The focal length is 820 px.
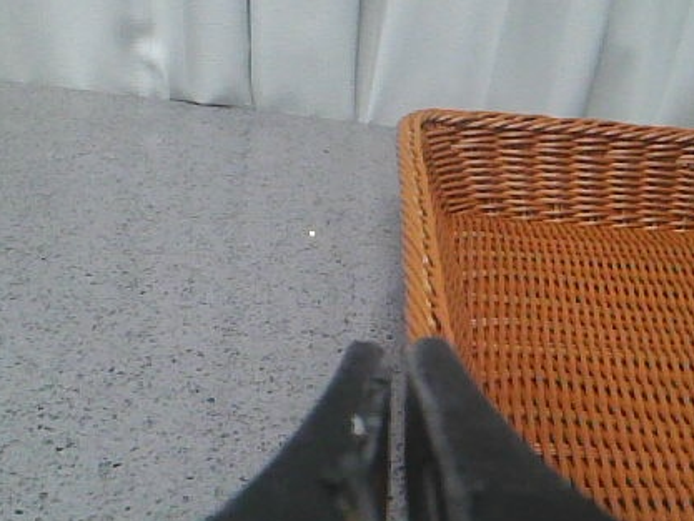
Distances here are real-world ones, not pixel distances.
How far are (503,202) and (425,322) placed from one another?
0.752 ft

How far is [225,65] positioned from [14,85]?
16.4cm

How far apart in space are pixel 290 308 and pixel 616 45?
0.37 m

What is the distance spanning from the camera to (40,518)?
286 mm

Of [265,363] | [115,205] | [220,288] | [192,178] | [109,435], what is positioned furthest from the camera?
[192,178]

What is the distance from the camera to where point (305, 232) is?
479 millimetres

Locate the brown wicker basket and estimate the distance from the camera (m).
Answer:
[646,357], 0.377 m

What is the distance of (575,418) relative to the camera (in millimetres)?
336

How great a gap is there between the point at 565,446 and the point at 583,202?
0.21m

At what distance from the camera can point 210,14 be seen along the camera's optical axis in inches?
23.77

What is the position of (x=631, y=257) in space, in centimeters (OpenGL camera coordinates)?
(16.2, 0.2, -46.0)

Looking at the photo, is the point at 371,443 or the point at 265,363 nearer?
the point at 371,443

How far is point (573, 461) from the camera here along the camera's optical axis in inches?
12.30

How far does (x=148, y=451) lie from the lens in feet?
1.04

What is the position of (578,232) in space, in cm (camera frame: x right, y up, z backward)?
(13.8, 1.7, -48.1)

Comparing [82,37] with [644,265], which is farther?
[82,37]

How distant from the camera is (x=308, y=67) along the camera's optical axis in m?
0.62

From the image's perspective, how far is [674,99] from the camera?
1.998 ft
